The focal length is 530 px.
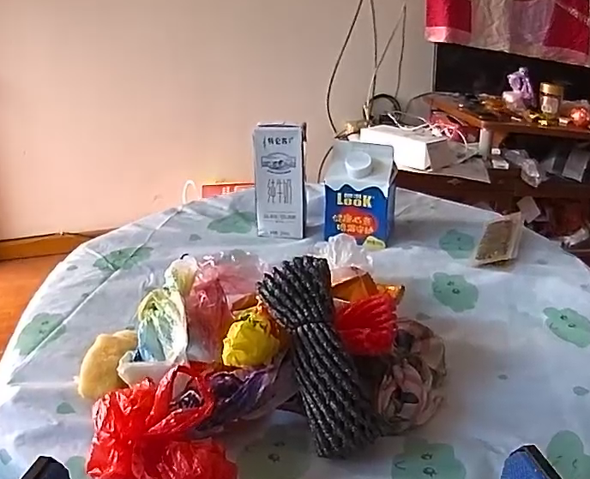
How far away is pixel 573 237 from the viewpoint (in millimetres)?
1789

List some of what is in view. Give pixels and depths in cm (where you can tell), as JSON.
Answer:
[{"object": "white milk carton", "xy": [279, 181], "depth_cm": 59.9}, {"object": "blue carton", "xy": [358, 205], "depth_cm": 59.1}, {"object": "crumpled red plastic bag", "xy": [156, 436], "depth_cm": 25.4}, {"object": "black foam net sleeve", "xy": [322, 363]}]

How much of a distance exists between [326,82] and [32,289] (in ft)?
4.303

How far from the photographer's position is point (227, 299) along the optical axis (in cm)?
41.6

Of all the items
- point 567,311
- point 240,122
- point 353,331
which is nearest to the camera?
point 353,331

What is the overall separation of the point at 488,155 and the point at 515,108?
249 millimetres

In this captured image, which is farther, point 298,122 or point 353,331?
point 298,122

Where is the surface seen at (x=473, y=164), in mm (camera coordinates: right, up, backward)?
(567, 248, -1617)

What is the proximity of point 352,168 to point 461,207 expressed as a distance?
0.201 metres

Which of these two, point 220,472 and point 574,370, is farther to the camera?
point 574,370

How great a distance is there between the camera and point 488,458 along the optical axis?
0.295 m

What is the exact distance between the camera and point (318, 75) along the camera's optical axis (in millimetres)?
1890

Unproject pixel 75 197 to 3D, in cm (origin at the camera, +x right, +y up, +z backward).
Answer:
(-84.9, 18.0, -193.5)

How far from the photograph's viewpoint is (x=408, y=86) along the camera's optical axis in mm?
1945

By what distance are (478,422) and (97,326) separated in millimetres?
326

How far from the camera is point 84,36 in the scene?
1.699 m

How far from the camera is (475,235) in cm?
62.3

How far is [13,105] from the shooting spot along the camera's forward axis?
5.718 ft
